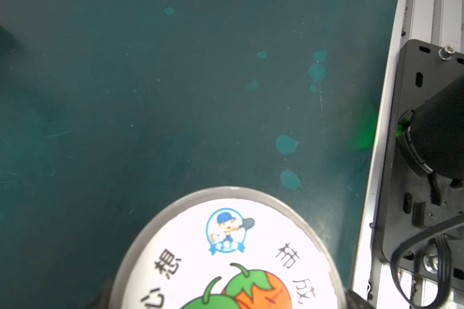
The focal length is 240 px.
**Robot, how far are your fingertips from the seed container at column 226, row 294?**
About 0.7in.

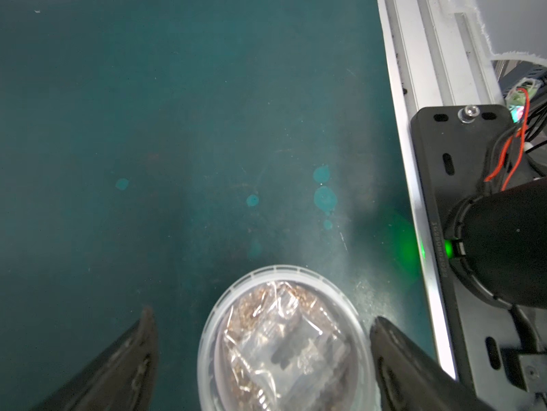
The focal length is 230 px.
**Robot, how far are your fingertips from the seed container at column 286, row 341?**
About 0.4in.

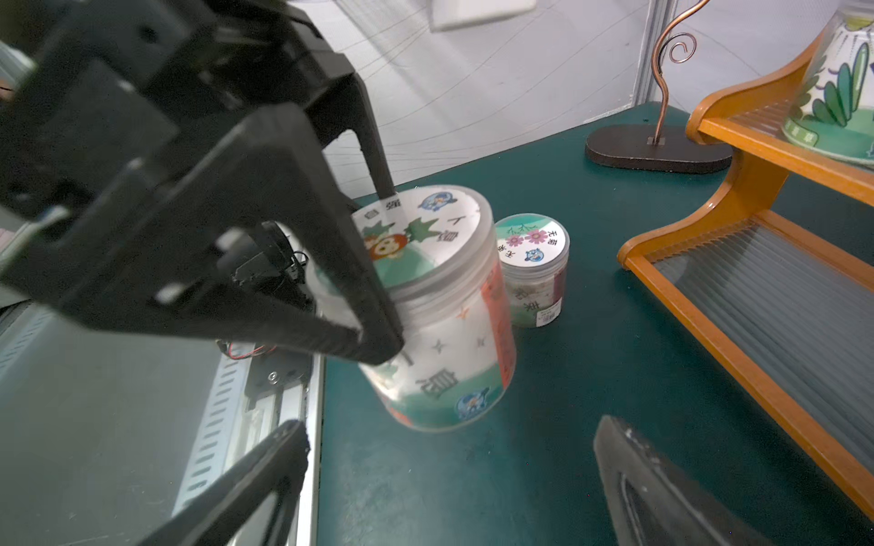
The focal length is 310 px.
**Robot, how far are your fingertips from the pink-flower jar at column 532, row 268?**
About 8.4in.

